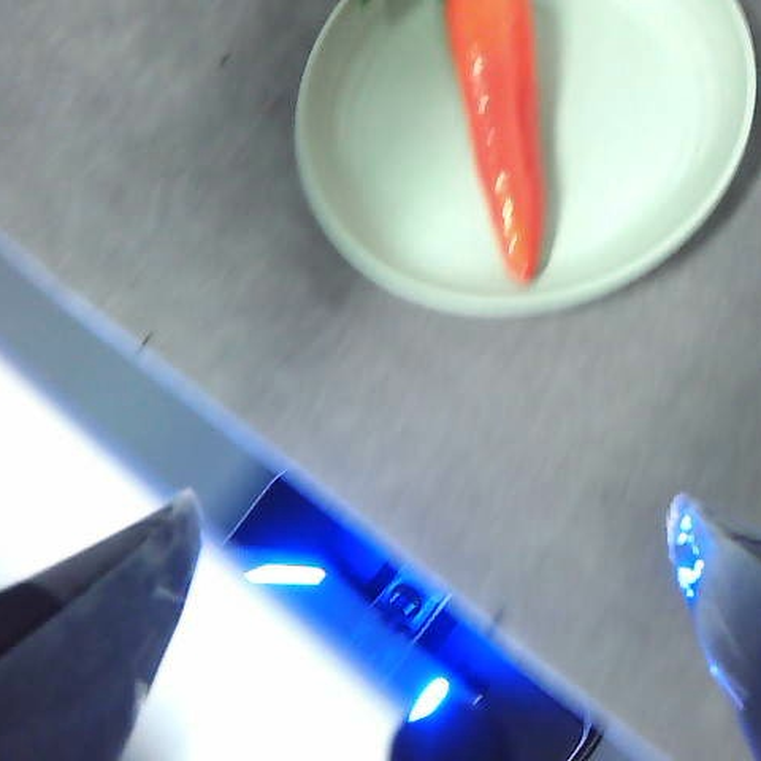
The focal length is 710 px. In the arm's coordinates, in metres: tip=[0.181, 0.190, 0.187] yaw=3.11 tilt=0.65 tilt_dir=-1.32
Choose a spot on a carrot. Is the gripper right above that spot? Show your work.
Carrot: pixel (492, 32)
Spot straight below the gripper: (519, 543)
Offset right in the image: about -0.005 m
Offset up in the image: about 0.208 m
Image right, in the arm's axes = (cos(yaw), sin(yaw)) = (cos(3.11), sin(3.11)) = (-1.000, 0.032)
Image up, in the arm's axes = (-sin(yaw), cos(yaw)) = (-0.032, -1.000)
Move = offset right * image right + offset up * image up = -0.005 * (-1.000, 0.032) + 0.208 * (-0.032, -1.000) = (-0.002, -0.208) m
Target = tip + move = (0.181, 0.190) + (-0.002, -0.208) = (0.179, -0.018) m
Distance to move = sqrt((-0.002)^2 + (-0.208)^2) = 0.208 m
Lined up (within 0.02 m)? 0.208 >= 0.02, so no
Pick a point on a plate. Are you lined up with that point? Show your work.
Plate: pixel (646, 80)
Spot straight below the gripper: (519, 543)
Offset right in the image: about 0.061 m
Offset up in the image: about 0.202 m
Image right, in the arm's axes = (cos(yaw), sin(yaw)) = (cos(3.11), sin(3.11)) = (-1.000, 0.032)
Image up, in the arm's axes = (-sin(yaw), cos(yaw)) = (-0.032, -1.000)
Move = offset right * image right + offset up * image up = 0.061 * (-1.000, 0.032) + 0.202 * (-0.032, -1.000) = (-0.067, -0.200) m
Target = tip + move = (0.181, 0.190) + (-0.067, -0.200) = (0.114, -0.010) m
Distance to move = sqrt((-0.067)^2 + (-0.200)^2) = 0.211 m
Lined up (within 0.02 m)? 0.211 >= 0.02, so no
